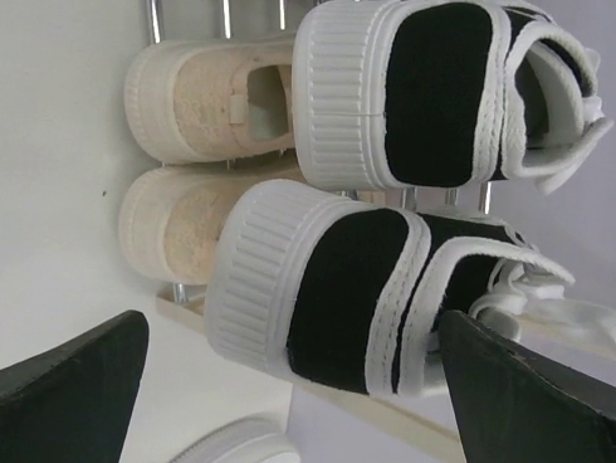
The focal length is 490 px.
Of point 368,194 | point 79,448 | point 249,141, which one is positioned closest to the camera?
point 79,448

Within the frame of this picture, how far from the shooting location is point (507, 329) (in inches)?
7.33

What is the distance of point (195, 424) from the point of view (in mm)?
451

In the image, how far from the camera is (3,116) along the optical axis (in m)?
0.290

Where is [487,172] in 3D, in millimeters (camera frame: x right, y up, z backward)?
(62, 20, -171)

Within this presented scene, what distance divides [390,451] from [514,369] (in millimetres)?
421

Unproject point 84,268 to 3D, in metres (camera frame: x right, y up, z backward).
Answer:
(-0.158, -0.026, -0.344)

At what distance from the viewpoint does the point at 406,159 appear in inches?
6.92

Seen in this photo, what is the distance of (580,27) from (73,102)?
358 mm

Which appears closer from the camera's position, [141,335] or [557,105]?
[141,335]

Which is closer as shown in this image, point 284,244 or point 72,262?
point 284,244

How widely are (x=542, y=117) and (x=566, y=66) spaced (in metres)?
0.022

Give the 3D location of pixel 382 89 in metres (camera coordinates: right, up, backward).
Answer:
(0.025, 0.047, -0.168)

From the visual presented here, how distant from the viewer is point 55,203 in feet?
1.057

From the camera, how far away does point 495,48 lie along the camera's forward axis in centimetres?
16.1

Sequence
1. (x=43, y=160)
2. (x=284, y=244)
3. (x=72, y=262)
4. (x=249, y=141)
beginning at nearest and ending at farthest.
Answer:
(x=284, y=244)
(x=249, y=141)
(x=43, y=160)
(x=72, y=262)

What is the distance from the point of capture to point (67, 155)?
322mm

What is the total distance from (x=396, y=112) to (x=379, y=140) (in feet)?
0.036

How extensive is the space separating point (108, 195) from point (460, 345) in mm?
290

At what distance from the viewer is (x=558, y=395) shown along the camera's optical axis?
3.26 inches

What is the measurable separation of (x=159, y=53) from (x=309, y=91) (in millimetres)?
162

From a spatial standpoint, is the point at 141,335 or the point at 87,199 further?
the point at 87,199

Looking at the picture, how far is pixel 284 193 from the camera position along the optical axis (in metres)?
0.179
